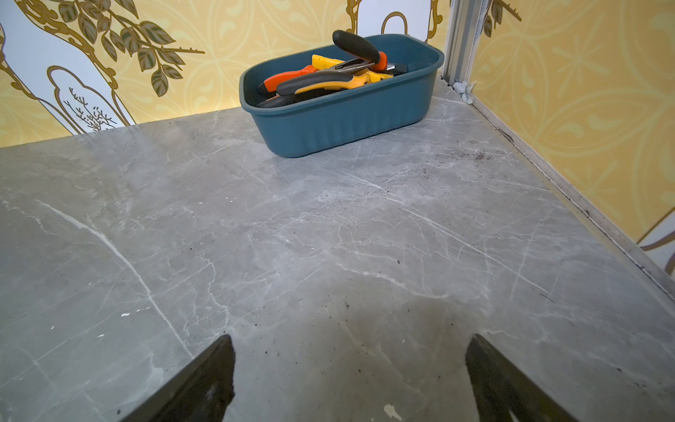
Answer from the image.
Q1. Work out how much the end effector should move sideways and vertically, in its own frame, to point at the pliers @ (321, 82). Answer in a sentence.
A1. Aligning the claw with the pliers @ (321, 82) in the gripper's frame takes 3.0 centimeters to the left and 9.1 centimeters up.

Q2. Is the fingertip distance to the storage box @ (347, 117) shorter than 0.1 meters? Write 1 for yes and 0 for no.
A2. 0

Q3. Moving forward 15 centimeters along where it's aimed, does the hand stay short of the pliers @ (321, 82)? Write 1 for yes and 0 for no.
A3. 1

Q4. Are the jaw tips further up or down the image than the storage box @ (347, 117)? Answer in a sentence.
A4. The jaw tips are further down in the image.

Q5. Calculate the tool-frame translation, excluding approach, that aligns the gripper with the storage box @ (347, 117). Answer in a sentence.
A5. To line the gripper up with the storage box @ (347, 117) in its own frame, it should move 0.1 centimeters to the right and 5.7 centimeters up.

